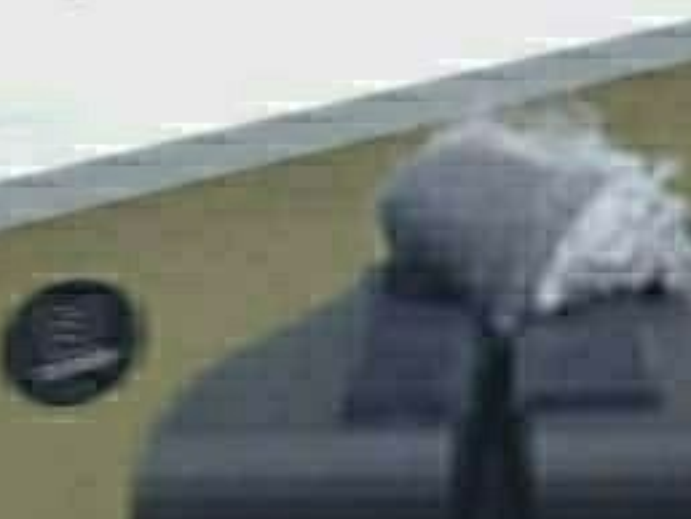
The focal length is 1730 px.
The distance from the camera to point x=33, y=461 is 112.9 cm.
Point x=186, y=359 has a depth from the camera of 113.3 cm.
The distance from the camera to point x=25, y=437 is 111.8 cm.
The 3D distance between point x=33, y=461 and point x=186, y=359 comes to 11.2 cm.
Looking through the camera, point x=285, y=276 is about 113.6 cm away.
Measured in 3D, the distance from point x=151, y=298 to point x=285, y=276 is 8.8 cm.
